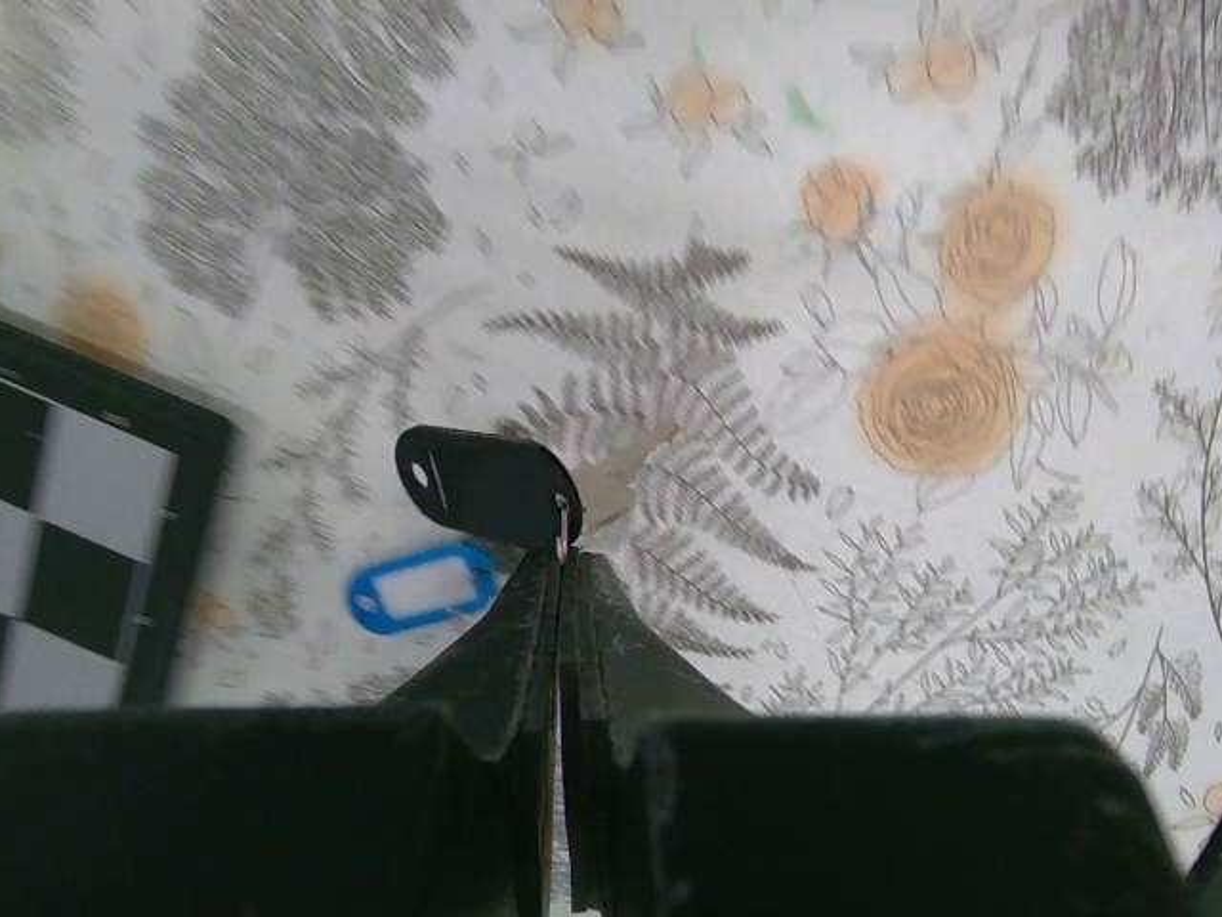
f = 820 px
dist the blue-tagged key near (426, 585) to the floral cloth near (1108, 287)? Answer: 19.6 centimeters
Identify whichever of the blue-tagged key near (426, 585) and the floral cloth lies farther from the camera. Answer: the blue-tagged key
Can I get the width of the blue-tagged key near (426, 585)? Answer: 2.3 centimeters
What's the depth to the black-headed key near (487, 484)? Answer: 14.8 centimeters
